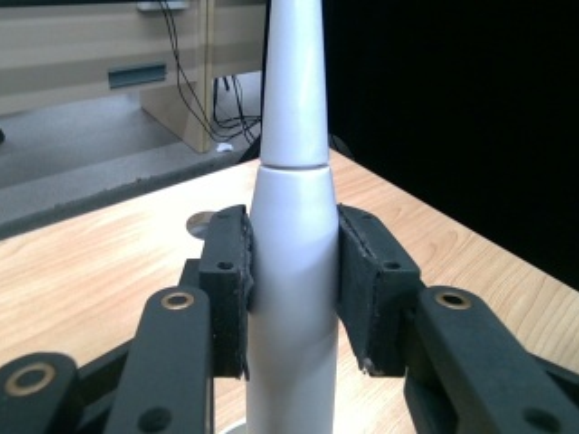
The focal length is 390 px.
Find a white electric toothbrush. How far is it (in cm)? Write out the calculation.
Location: (294, 212)
Opposite edges: (250, 216), (337, 217)
Size in pixels = √((337 - 250)² + (217 - 216)²) = 87 px
True size ≈ 2.1 cm
Depth = focal length × true size / size in pixels = 390 × 2.1 / 87 = 9.4 cm
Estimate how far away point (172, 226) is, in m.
0.403
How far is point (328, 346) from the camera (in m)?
0.102
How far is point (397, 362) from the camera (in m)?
0.080
